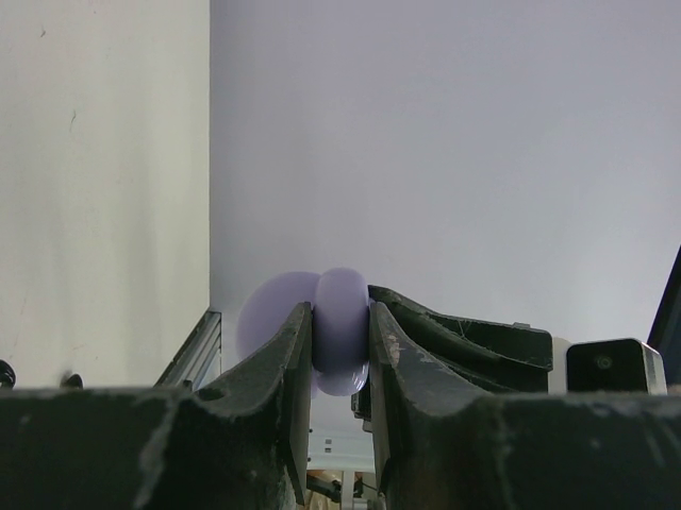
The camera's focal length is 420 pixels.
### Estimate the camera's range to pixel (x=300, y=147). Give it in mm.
About 730mm

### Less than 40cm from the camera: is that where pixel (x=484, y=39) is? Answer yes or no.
No

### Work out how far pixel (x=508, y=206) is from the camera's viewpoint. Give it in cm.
About 76.5cm

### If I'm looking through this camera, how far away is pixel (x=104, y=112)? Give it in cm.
About 34.6cm

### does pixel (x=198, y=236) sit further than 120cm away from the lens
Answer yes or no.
No

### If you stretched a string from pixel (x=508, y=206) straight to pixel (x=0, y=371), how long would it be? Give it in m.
About 0.742m

